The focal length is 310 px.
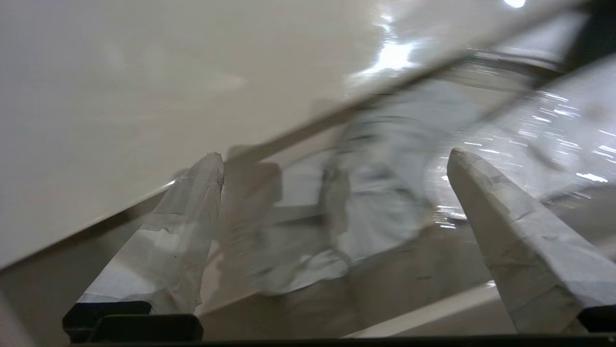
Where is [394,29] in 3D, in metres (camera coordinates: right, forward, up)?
(0.064, 0.231, 0.110)

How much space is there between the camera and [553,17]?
0.334 metres

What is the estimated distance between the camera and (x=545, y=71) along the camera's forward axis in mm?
341

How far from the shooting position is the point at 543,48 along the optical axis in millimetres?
340

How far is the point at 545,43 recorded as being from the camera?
338mm

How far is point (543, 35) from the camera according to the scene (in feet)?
1.098

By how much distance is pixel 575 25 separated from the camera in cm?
32.9

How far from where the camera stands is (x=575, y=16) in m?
0.330

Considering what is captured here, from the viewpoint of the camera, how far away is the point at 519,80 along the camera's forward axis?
34.6 centimetres

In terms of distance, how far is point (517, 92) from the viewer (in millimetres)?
339
